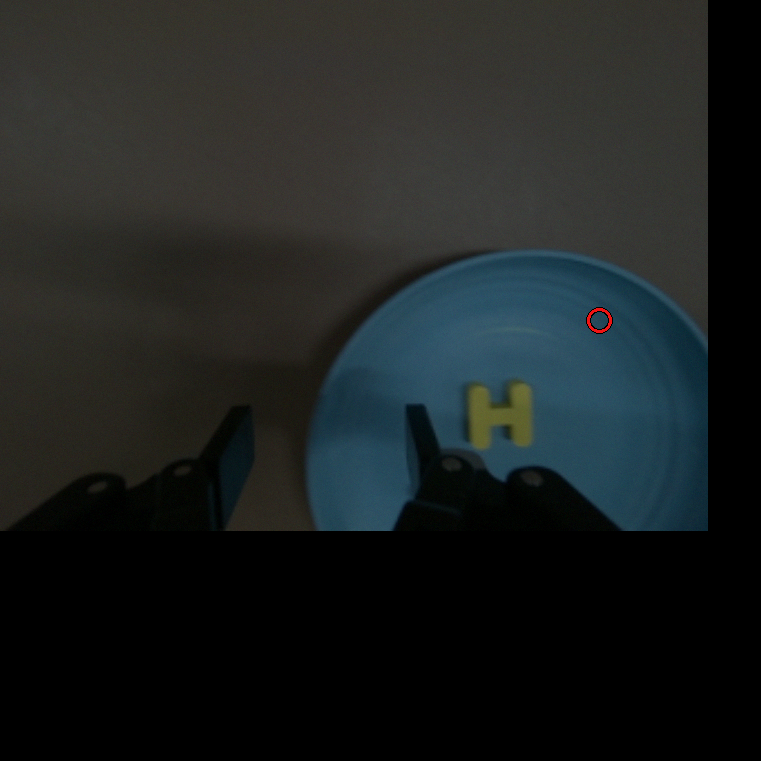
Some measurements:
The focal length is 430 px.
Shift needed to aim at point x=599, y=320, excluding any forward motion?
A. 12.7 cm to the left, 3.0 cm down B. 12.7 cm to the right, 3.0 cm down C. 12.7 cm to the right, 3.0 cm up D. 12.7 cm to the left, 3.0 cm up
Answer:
C
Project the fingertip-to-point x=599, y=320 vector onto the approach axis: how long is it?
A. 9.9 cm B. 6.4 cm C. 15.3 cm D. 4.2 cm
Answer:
D
